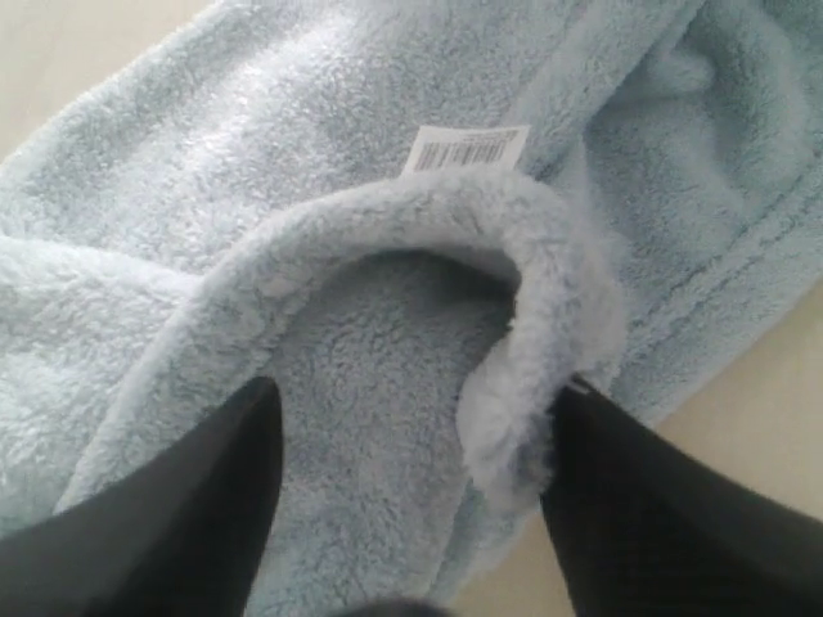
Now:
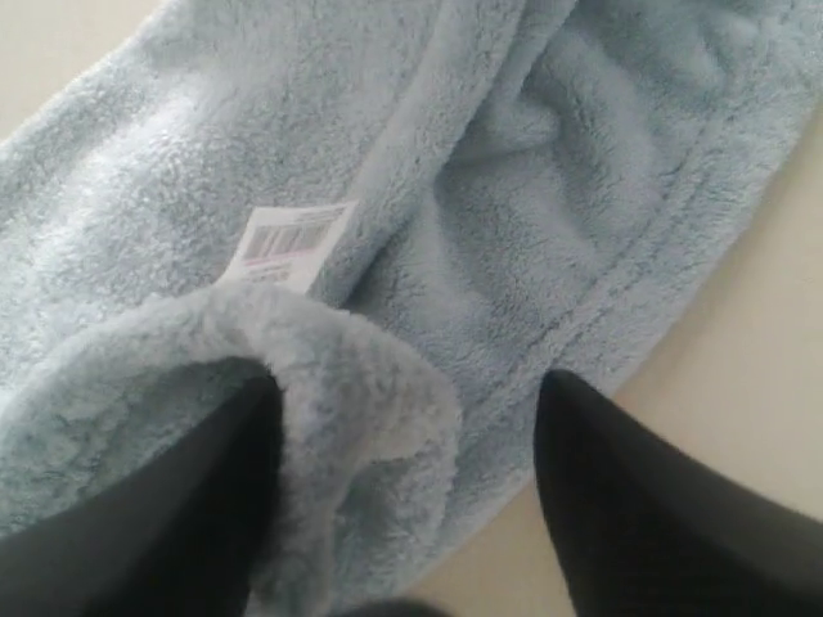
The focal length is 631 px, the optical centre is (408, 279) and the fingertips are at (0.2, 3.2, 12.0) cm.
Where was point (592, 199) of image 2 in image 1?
[745, 150]
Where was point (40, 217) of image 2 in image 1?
[188, 124]
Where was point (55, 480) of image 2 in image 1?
[239, 355]
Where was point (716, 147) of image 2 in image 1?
out of view
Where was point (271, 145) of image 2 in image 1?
[430, 69]
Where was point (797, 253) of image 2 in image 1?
out of view
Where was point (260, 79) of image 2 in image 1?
[423, 1]
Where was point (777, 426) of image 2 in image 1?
out of view
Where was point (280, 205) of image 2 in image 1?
[441, 126]
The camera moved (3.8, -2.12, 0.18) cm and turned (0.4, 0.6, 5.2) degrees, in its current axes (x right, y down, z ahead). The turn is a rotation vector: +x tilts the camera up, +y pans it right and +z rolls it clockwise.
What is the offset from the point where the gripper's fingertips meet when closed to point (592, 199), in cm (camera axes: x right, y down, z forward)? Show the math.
Match in image 1: (745, 150)
Lens distortion: small
With the camera's turn undone = (745, 150) rotated by (-0.4, -0.6, -5.2) degrees = (723, 126)
Shift in x = 723 - 592 = 131 px
Pixels from centre = 723 - 408 = 315 px
Depth = (focal length * move right - pixels from centre * move ahead) / shift = (631 * 3.8 - 315 * 0.18) / 131 = (2397.8 - 56.7) / 131 = 2341.1 / 131 = 17.9 cm
Right of the camera = (x - centre x) * depth / focal length = (592 - 408) * 17.9 / 631 = 5.2 cm
Down from the camera = (y - centre y) * depth / focal length = (199 - 279) * 17.9 / 631 = -2.3 cm
Offset = (right, down, depth) - fingertips = (5.2, -2.3, 17.9) - (0.2, 3.2, 12.0) = (5.0, -5.5, 5.9) cm
Between the fingers? no
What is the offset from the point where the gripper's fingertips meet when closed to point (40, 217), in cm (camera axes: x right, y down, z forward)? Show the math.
Match in image 1: (188, 124)
Lens distortion: small
With the camera's turn undone = (188, 124) rotated by (-0.4, -0.6, -5.2) degrees = (168, 149)
Shift in x = 168 - 40 = 128 px
Pixels from centre = 168 - 408 = -240 px
Depth = (focal length * move right - pixels from centre * move ahead) / shift = (631 * 3.8 - (-240) * 0.18) / 128 = (2397.8 - (-43.2)) / 128 = 2441 / 128 = 19.1 cm
Right of the camera = (x - centre x) * depth / focal length = (40 - 408) * 19.1 / 631 = -11.1 cm
Down from the camera = (y - centre y) * depth / focal length = (217 - 279) * 19.1 / 631 = -1.9 cm
Offset = (right, down, depth) - fingertips = (-11.1, -1.9, 19.1) - (0.2, 3.2, 12.0) = (-11.3, -5.1, 7.1) cm
Between the fingers? no
